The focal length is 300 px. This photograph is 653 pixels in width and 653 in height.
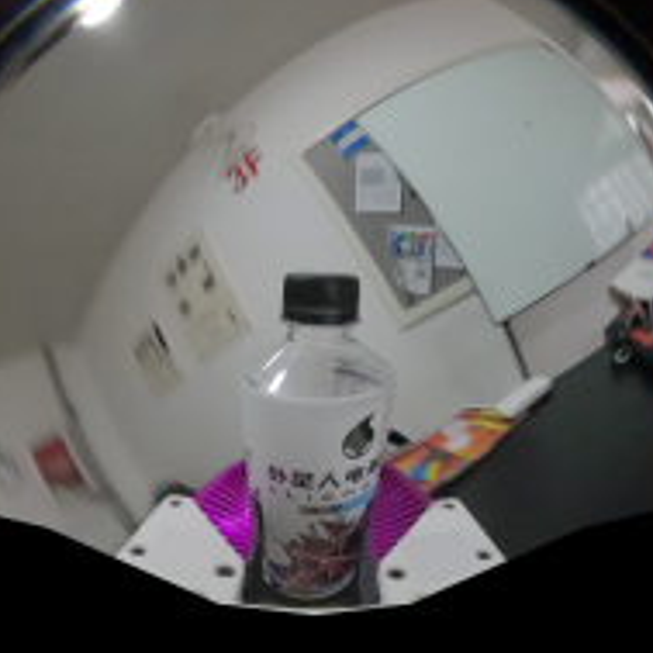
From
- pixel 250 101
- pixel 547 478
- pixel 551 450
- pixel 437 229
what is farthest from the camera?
pixel 250 101

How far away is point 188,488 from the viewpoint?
5.424 feet

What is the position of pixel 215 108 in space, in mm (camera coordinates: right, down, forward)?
(-680, -1402, 1443)

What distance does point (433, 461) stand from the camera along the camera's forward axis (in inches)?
21.17

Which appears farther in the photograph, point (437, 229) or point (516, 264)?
point (437, 229)

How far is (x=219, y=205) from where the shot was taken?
1.639 m

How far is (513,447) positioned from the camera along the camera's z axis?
41.8cm

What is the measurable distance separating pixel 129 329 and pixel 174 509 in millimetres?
2674

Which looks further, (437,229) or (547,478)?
(437,229)

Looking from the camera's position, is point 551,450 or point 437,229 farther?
point 437,229

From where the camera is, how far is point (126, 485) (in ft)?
8.088

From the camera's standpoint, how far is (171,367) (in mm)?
2049

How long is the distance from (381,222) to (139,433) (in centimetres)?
289.0

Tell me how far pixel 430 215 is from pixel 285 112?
3.307ft

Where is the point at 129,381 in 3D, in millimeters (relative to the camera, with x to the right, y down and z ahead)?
(-1837, 497, 2356)

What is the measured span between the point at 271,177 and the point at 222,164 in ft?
1.279

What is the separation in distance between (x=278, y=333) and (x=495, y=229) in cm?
120.3

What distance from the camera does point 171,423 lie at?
2.201 m

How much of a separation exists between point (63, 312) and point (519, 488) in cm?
360.6

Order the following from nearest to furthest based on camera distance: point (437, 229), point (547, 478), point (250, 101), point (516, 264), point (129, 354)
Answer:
point (547, 478), point (516, 264), point (437, 229), point (250, 101), point (129, 354)

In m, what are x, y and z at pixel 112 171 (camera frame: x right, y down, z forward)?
(-1.402, -1.065, 1.408)

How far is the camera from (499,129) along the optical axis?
0.725 meters

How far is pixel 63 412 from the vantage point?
222.2cm
